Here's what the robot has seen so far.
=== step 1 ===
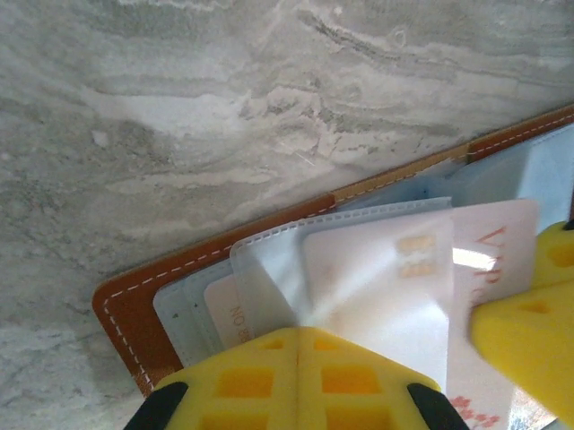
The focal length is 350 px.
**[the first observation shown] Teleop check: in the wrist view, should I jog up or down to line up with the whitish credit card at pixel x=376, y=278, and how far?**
2.0 cm up.

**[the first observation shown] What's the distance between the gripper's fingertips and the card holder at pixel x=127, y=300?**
4.4 cm.

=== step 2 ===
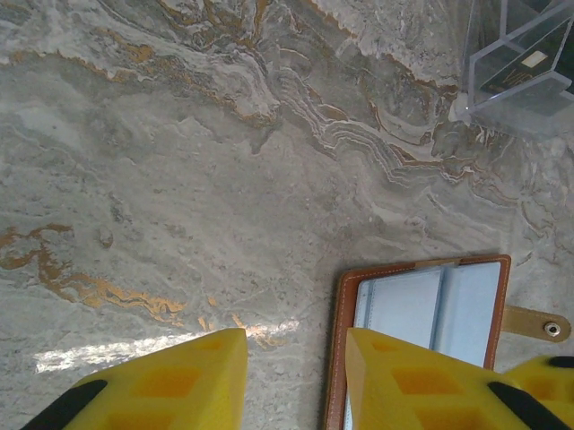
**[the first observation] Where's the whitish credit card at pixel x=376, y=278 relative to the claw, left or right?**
Right.

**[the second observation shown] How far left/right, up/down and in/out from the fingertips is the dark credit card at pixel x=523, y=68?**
12.2 cm to the right, then 6.2 cm up, then 13.5 cm forward.

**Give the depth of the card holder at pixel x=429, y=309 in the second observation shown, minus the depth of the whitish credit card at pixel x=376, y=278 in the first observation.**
12.1 cm.

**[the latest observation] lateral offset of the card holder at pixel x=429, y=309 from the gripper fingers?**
7.9 cm to the right.

